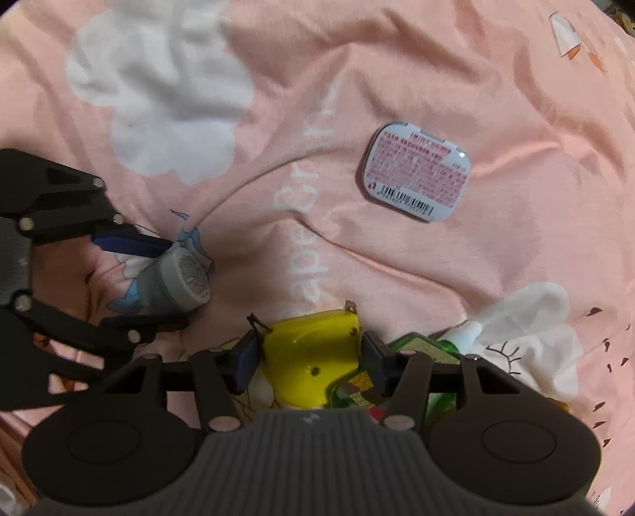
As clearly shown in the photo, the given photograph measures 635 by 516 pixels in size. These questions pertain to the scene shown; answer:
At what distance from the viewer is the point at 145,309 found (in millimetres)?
172

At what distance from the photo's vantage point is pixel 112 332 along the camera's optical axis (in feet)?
0.385

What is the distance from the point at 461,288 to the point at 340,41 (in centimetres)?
15.8

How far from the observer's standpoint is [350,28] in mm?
114

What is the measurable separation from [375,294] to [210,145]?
0.424 feet

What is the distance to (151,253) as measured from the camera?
17.0 cm

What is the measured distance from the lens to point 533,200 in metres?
0.152

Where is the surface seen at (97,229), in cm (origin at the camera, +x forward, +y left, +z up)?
(13.1, 11.9, 2.1)

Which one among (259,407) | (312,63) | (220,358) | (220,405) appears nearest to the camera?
(220,405)

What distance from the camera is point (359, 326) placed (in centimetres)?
17.2

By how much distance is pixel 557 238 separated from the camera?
0.147 meters

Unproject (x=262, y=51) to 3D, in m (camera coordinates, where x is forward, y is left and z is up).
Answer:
(0.124, 0.027, 0.112)

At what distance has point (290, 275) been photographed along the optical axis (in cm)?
17.0

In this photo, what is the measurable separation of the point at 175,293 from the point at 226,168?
0.077m

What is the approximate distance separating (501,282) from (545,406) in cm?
12.2

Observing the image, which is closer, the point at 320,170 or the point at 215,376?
the point at 215,376

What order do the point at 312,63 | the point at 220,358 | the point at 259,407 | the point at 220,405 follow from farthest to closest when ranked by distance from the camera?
the point at 259,407 → the point at 312,63 → the point at 220,358 → the point at 220,405

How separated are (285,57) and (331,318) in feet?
0.465

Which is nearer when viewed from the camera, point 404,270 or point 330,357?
point 330,357

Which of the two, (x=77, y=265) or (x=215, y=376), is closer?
(x=215, y=376)

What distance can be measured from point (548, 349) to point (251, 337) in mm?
212

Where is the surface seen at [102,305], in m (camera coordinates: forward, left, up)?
(0.180, 0.157, -0.028)

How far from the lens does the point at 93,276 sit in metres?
0.180
